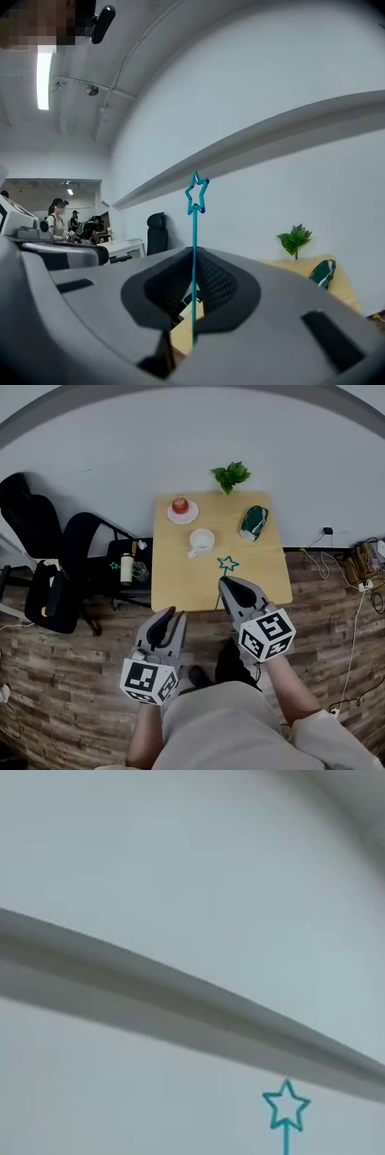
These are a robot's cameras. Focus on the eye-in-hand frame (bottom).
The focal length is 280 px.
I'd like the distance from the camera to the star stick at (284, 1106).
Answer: ~94.4 cm
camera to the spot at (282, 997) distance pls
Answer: ~90.4 cm
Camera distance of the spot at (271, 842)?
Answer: ~120.2 cm
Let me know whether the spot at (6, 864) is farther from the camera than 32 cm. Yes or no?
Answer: Yes
